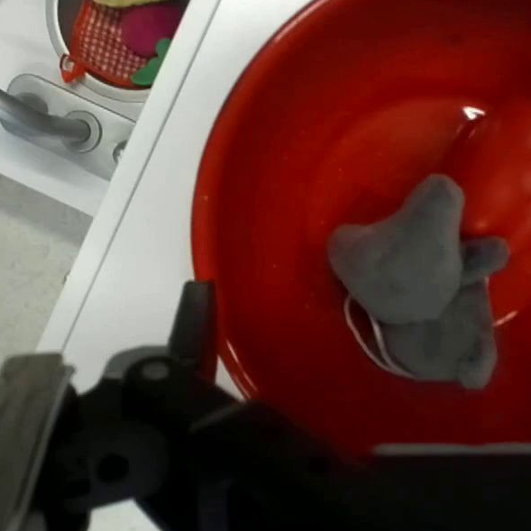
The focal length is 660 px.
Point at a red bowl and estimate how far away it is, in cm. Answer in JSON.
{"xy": [486, 22], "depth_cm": 20.4}
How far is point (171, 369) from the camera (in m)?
0.116
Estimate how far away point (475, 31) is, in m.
0.207
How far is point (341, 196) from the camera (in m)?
0.239
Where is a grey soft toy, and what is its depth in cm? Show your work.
Location: (394, 257)
Edges: (350, 294), (458, 232)
Size in pixels = √((458 − 350)² + (294 − 232)²) = 125 px
Actual size ≈ 4.1 cm
Depth = focal length × actual size / size in pixels = 660 × 4.1 / 125 = 21.6 cm
